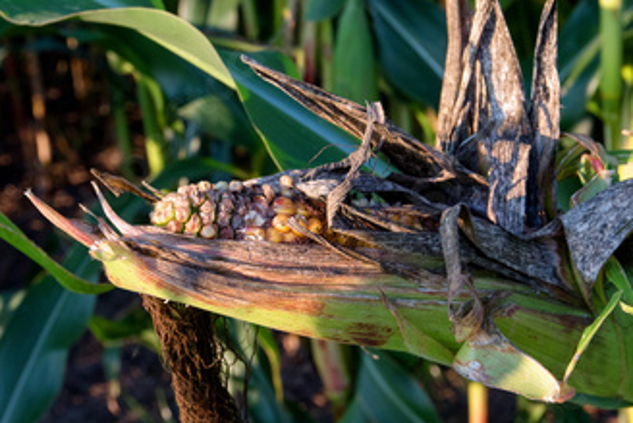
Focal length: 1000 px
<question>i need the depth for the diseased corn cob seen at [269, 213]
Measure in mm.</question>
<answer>308 mm</answer>
